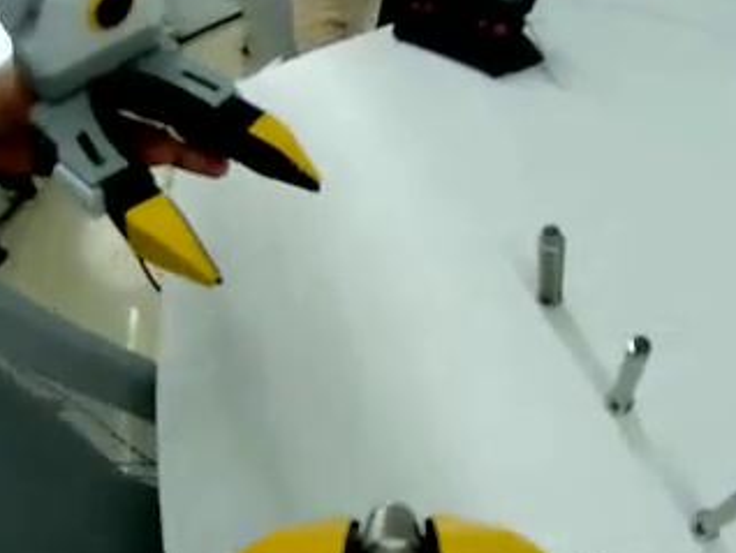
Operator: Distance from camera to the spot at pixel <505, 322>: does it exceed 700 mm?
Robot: No.
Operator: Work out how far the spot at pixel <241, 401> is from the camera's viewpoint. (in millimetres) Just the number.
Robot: 296
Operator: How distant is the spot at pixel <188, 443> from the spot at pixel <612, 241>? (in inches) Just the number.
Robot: 12.2
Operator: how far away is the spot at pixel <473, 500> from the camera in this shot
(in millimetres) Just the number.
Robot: 219
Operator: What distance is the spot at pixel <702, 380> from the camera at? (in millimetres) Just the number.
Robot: 218
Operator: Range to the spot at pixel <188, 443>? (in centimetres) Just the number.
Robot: 28.5
